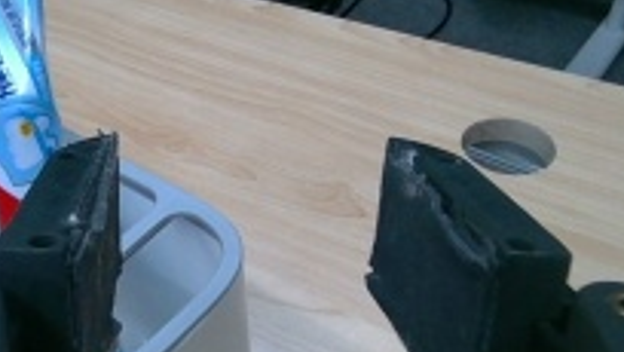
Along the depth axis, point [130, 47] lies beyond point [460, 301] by 0.409m.
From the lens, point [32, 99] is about 0.204m away.
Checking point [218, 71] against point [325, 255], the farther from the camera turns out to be point [218, 71].
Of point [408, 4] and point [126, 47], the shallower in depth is point [126, 47].
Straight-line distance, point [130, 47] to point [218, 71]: 0.081m.
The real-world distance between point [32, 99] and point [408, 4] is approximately 1.712m.
